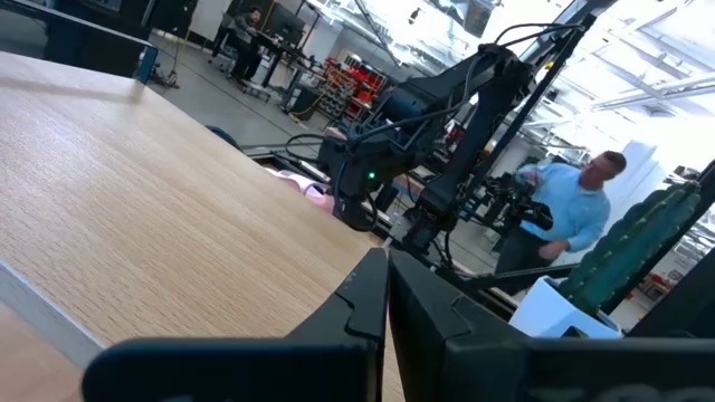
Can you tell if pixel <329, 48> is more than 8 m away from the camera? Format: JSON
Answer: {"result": false}
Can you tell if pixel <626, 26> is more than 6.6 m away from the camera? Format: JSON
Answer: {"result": false}
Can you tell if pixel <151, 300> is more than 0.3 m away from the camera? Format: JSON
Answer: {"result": false}
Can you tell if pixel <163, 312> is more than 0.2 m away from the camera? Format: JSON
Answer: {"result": false}
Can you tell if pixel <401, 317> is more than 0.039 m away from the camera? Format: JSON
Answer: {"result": true}
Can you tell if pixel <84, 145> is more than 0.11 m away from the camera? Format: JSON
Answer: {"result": true}
